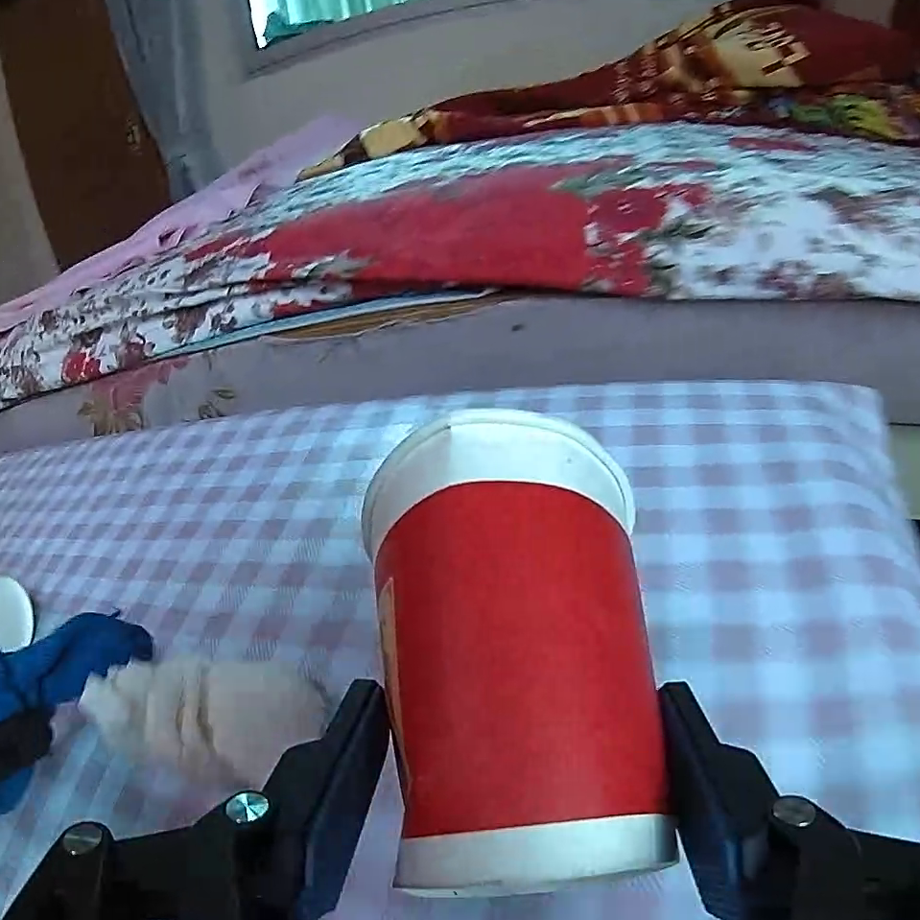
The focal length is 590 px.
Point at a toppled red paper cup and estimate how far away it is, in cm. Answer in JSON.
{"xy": [497, 521], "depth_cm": 10.3}
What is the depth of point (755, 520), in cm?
21.7
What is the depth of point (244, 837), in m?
0.068
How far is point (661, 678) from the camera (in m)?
0.175
